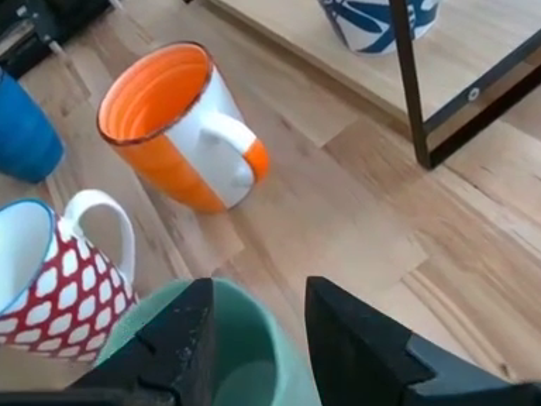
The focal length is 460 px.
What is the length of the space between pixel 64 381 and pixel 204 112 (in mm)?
220

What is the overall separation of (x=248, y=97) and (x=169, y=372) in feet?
1.22

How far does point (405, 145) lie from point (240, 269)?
0.14 m

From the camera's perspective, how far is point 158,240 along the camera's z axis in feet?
1.17

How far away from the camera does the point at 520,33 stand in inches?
10.93

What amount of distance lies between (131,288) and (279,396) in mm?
188

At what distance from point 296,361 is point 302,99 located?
25.3cm

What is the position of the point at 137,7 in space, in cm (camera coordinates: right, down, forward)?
(-18.1, -26.4, 60.9)

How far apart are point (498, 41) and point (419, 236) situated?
0.394 ft

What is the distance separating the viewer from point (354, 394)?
7.7 cm

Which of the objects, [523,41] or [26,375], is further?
[26,375]

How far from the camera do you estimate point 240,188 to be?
0.33 m

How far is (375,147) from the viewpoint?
1.085ft

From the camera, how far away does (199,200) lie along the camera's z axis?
12.69 inches

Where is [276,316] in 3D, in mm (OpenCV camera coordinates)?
(3, 71, 285)

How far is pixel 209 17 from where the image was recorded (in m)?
0.52

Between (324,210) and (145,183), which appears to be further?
(145,183)

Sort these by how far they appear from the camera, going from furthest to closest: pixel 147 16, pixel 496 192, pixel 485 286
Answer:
1. pixel 147 16
2. pixel 496 192
3. pixel 485 286

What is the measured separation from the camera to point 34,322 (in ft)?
0.78

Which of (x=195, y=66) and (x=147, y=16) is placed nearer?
(x=195, y=66)

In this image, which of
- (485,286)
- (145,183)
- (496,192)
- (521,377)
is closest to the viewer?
(521,377)

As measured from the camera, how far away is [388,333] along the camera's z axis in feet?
0.26

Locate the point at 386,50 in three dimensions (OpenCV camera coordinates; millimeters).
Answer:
(74, -98, 306)
